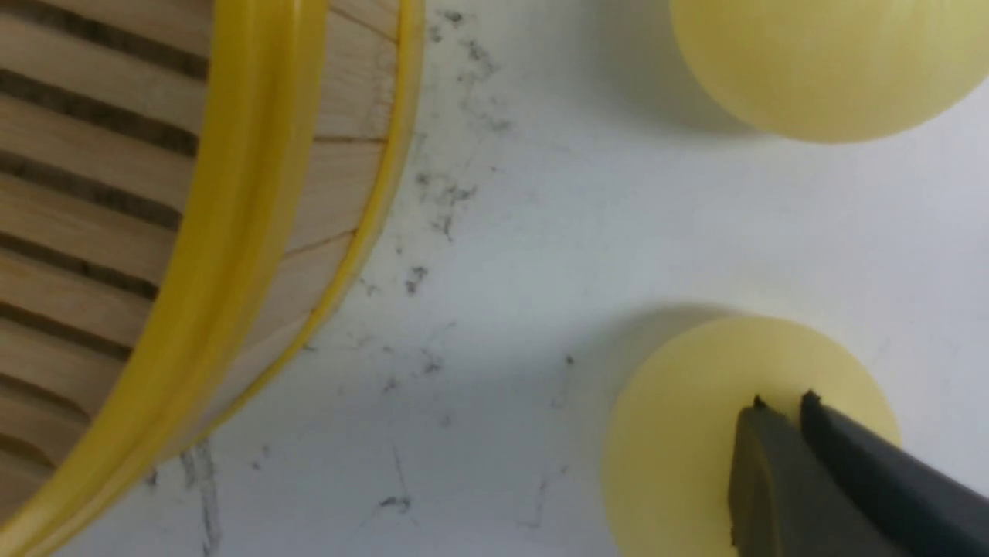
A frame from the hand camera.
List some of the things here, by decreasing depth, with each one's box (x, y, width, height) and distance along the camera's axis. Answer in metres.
- yellow rimmed wooden basket: [0, 0, 423, 557]; 0.130 m
- yellow round object: [602, 317, 297, 240]; 0.125 m
- yellow round object: [671, 0, 318, 142]; 0.101 m

